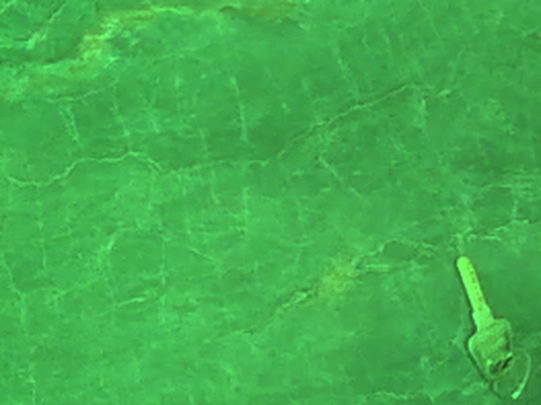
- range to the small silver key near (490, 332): 12.8 inches
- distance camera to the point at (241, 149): 11.2 inches
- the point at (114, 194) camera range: 10.4 inches
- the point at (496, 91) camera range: 13.5 inches
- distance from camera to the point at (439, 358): 12.3 inches
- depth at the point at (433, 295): 12.4 inches
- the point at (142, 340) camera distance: 10.3 inches
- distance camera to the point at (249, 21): 11.5 inches
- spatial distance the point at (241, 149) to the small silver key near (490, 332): 5.1 inches
